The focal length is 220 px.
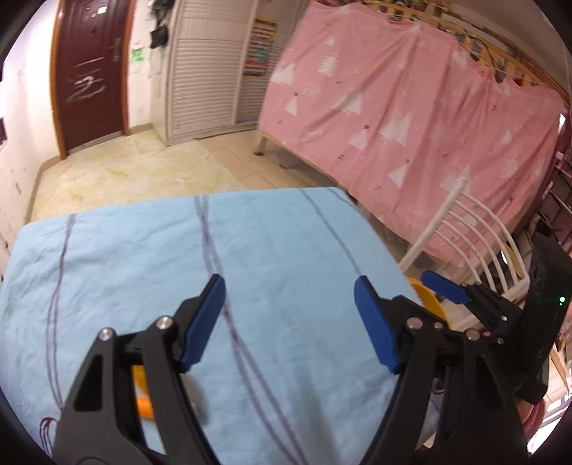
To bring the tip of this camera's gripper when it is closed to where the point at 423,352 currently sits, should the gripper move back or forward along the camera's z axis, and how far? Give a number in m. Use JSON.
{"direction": "back", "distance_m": 0.075}

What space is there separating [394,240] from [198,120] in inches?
79.61

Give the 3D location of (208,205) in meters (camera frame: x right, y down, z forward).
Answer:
(-0.108, -0.028, 0.281)

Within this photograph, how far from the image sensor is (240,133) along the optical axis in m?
2.234

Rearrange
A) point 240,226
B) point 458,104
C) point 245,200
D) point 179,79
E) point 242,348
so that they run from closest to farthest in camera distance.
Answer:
1. point 242,348
2. point 240,226
3. point 245,200
4. point 458,104
5. point 179,79

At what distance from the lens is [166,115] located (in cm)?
155.3

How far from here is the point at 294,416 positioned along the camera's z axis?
0.423ft

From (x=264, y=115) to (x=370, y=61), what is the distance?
966 mm

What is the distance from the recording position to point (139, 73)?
143.0 centimetres

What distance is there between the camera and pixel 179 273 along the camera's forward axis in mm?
202

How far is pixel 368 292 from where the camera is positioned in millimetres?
100

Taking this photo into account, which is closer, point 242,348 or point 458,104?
point 242,348

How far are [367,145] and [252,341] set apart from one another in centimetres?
135.9

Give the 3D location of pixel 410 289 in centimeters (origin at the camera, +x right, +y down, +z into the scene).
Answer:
(16.7, 8.6, 26.1)

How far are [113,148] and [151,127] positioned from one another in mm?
544

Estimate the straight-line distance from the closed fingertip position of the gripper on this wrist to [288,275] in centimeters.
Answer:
10.8

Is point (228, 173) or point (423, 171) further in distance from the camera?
point (228, 173)

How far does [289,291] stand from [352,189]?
1.268 m

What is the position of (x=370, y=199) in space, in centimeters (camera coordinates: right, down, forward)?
(51.2, -17.0, 131.6)

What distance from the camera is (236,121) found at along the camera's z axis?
219.7cm

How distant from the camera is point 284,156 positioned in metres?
1.945

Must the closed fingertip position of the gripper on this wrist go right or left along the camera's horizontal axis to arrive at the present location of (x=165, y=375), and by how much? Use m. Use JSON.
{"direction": "left", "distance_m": 0.037}

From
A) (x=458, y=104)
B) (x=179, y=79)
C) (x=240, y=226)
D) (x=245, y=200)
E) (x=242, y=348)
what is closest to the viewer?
(x=242, y=348)

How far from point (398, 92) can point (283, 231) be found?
4.313ft

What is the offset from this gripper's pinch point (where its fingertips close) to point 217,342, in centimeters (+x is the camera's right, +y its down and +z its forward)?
(-6.2, 6.6, 3.5)

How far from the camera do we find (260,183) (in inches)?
64.88
